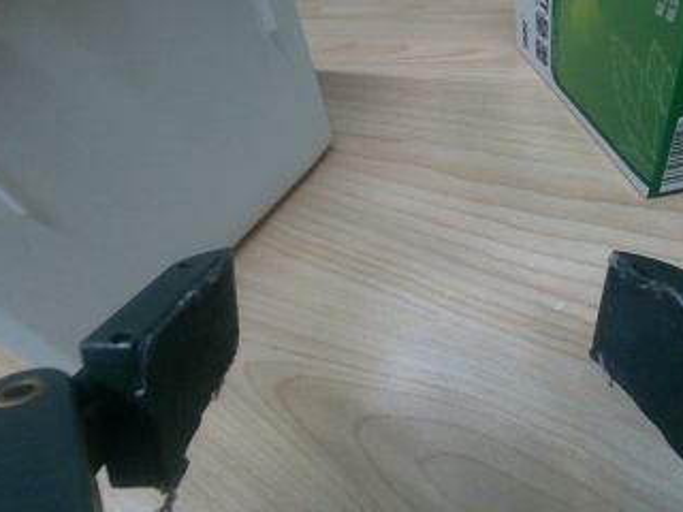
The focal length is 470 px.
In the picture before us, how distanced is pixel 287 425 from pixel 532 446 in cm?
7.0

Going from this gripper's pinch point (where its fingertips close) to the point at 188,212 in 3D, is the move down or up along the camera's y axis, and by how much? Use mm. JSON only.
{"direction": "up", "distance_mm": 23}

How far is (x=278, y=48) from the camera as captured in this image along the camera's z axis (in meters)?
0.19

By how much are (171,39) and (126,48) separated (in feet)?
0.05

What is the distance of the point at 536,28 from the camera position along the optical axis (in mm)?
222

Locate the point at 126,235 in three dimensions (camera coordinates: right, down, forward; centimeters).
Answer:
(-7.0, -0.7, 15.7)

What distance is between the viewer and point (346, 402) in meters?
0.14

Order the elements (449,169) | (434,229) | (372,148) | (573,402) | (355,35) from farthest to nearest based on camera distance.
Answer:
1. (355,35)
2. (372,148)
3. (449,169)
4. (434,229)
5. (573,402)

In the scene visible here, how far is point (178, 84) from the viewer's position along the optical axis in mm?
157

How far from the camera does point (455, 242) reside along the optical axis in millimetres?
173

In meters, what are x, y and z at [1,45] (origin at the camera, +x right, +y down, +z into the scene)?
(-0.081, -0.050, 0.115)

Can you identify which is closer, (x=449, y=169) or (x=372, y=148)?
(x=449, y=169)

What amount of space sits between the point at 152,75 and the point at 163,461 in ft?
0.40

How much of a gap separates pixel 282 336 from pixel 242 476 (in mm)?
47

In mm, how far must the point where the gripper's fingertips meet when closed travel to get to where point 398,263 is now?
62

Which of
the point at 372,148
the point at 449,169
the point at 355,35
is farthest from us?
the point at 355,35

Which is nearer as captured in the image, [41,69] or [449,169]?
[41,69]

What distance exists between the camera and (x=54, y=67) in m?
0.13

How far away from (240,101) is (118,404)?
14.0 centimetres

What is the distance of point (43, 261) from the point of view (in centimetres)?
13.8

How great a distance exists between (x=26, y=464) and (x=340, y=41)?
33.1 cm

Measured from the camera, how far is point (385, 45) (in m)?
0.31

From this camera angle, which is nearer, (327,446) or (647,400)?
(647,400)

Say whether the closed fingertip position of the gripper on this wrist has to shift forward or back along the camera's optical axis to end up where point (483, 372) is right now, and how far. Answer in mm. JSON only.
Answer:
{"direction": "forward", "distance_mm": 23}

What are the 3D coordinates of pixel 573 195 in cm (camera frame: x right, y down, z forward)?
(9.0, -2.4, 17.3)

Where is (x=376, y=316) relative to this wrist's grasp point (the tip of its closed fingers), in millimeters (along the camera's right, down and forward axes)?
(-4, 14, 48)

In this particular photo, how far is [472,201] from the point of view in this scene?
0.607ft
